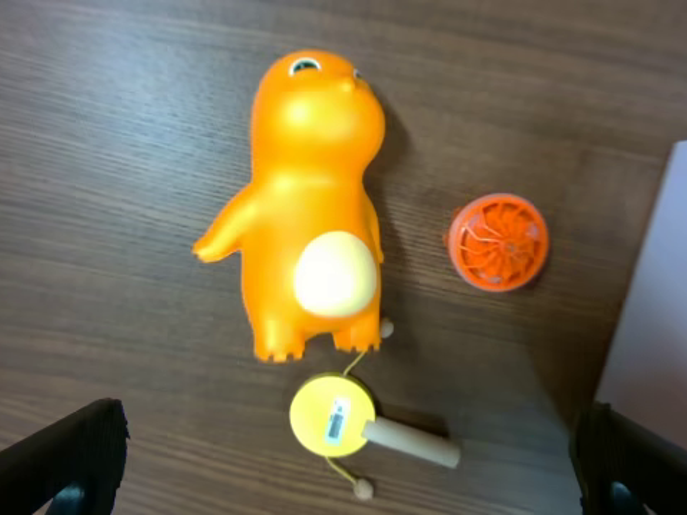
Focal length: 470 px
Operator: How far off is the disc near (332,409) from whoever took this picture?
Robot: 27.2 cm from the camera.
Operator: The disc near (332,409) — how wide is it in reality?
Robot: I'd say 4.4 cm.
Operator: Distance of the orange toy duck near (298,221) from the lens?
Robot: Roughly 20.2 cm.
